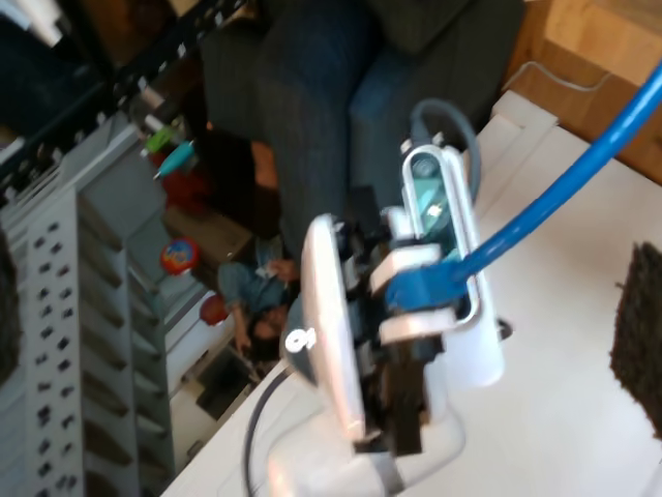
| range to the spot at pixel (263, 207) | 2.3 m |
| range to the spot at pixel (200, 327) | 4.6 m |
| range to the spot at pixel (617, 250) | 1.9 m |
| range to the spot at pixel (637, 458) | 1.6 m |
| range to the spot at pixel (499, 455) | 1.6 m |
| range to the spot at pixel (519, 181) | 2.0 m |
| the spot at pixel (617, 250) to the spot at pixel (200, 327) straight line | 3.3 m |
